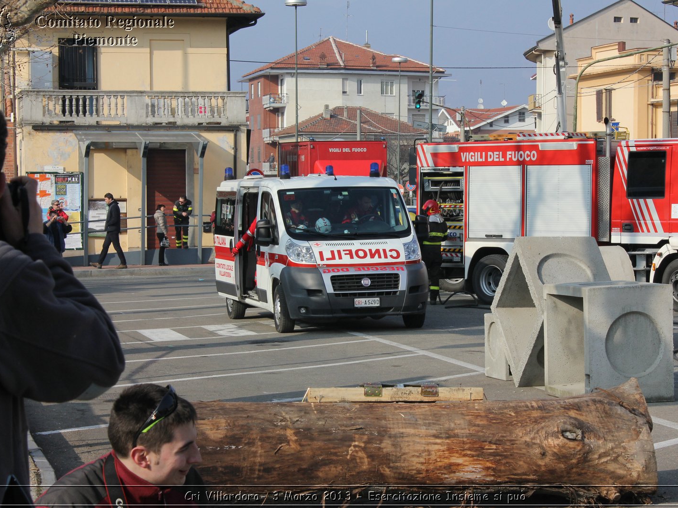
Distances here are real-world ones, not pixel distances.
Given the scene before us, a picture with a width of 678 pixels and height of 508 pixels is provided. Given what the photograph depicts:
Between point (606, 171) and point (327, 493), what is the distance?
39.0 ft

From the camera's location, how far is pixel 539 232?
52.5 ft

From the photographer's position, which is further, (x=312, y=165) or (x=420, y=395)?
(x=312, y=165)

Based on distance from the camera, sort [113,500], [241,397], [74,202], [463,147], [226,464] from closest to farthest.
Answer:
1. [113,500]
2. [226,464]
3. [241,397]
4. [463,147]
5. [74,202]

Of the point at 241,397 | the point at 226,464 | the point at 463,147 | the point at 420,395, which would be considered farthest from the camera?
the point at 463,147

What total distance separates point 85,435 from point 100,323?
5.48m

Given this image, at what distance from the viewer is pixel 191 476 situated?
301 cm

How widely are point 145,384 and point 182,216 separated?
24.1 m

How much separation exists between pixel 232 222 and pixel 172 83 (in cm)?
1756

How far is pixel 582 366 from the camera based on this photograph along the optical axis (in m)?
8.01

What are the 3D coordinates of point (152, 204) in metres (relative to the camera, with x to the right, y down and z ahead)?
(-6.51, -1.73, 29.74)

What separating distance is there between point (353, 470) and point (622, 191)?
11657 mm

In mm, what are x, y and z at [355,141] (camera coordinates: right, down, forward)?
(510, -3532, 26667)

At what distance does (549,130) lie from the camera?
6159 cm

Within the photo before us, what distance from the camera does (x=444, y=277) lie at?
16.8 m

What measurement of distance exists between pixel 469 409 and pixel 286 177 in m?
9.26

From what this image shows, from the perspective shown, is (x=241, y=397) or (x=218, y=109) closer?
(x=241, y=397)

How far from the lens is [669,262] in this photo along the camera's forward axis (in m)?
14.7

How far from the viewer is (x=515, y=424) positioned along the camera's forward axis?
5.06 m

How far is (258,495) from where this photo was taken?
16.0 feet

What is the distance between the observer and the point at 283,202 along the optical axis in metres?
12.8

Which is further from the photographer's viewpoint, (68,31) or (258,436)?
(68,31)

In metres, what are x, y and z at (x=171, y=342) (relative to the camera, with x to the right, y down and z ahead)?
(-2.40, 1.26, 12.23)
